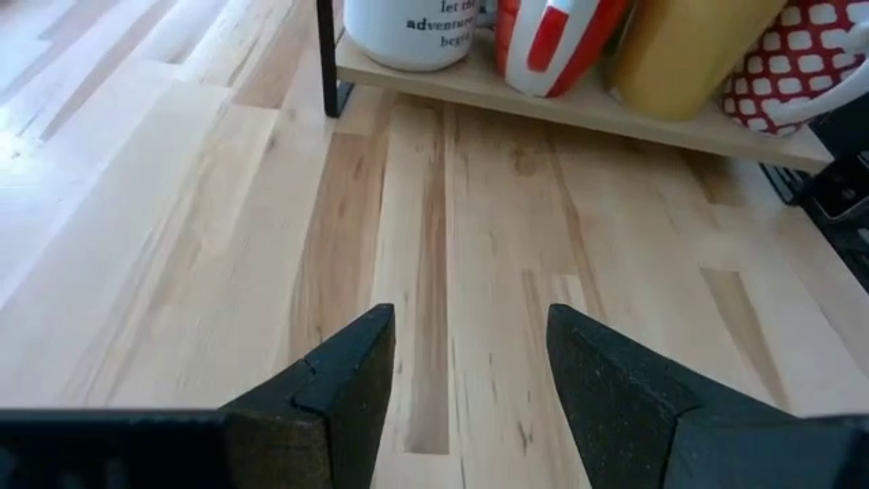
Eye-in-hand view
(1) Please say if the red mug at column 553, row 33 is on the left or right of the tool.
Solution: right
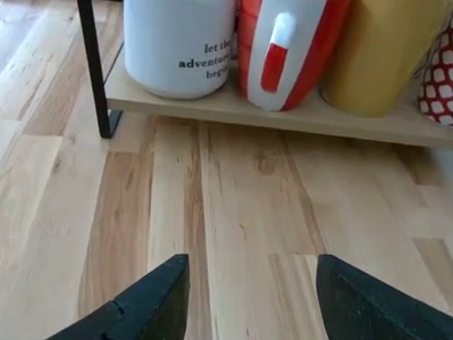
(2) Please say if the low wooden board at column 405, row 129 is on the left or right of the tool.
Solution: right
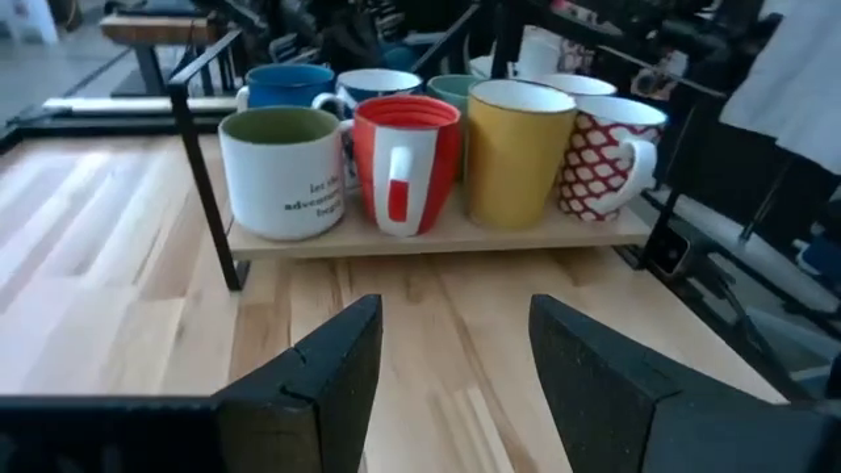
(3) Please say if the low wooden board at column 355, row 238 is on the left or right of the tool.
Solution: left
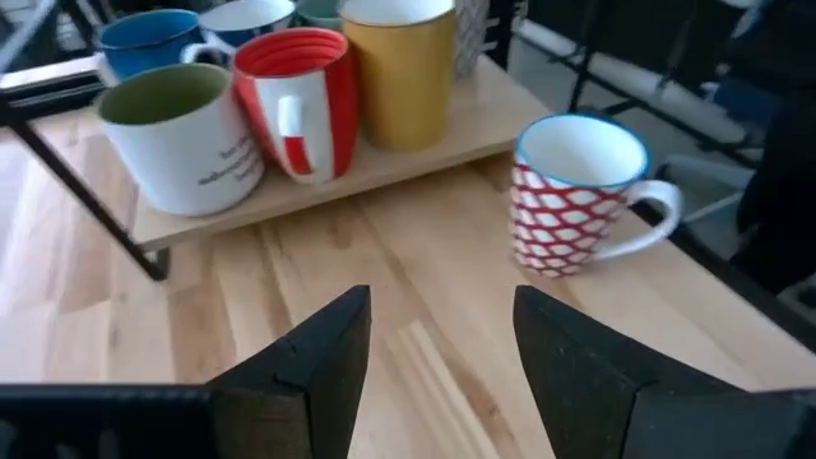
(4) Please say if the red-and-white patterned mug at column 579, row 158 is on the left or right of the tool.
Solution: right
